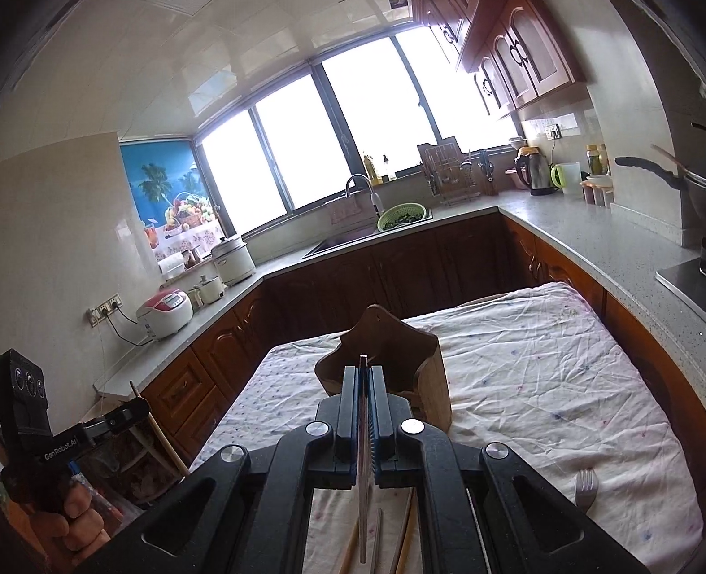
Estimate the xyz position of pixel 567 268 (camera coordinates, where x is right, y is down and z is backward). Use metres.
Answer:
(0.596, -0.061, -0.601)

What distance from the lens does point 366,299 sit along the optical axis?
1.61 metres

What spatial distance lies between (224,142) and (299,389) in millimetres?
2540

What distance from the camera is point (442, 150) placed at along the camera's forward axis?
155.3cm

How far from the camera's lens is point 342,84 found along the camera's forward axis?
1.79 meters

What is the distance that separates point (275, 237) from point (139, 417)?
2229mm

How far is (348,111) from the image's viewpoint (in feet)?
6.16

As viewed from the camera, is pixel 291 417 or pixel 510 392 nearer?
pixel 510 392

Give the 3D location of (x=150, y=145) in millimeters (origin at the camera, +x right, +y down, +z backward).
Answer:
(-1715, -1226, -1641)

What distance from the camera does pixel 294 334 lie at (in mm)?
1833

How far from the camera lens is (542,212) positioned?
872mm

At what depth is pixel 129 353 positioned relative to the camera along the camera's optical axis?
45.56 inches

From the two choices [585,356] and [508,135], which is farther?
[508,135]

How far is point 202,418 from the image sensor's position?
3.350 feet

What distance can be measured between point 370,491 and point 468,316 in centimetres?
40.8

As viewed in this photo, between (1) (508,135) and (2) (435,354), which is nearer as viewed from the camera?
(2) (435,354)

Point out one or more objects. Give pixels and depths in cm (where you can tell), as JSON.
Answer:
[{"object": "metal fork", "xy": [585, 488]}, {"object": "thin metal chopstick", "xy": [363, 501], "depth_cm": 26.1}]

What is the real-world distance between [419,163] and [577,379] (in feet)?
6.33
